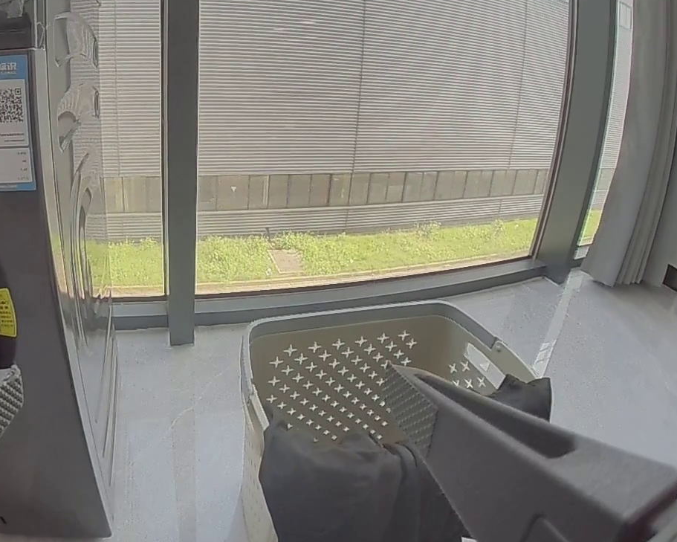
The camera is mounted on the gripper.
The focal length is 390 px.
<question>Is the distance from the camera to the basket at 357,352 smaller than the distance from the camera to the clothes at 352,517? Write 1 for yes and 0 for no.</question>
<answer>0</answer>
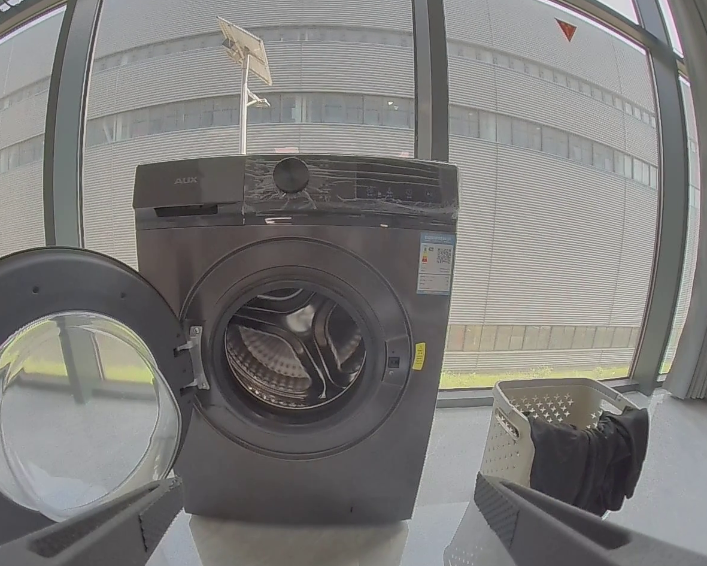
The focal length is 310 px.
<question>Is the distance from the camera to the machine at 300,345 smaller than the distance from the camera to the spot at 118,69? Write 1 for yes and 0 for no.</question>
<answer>1</answer>
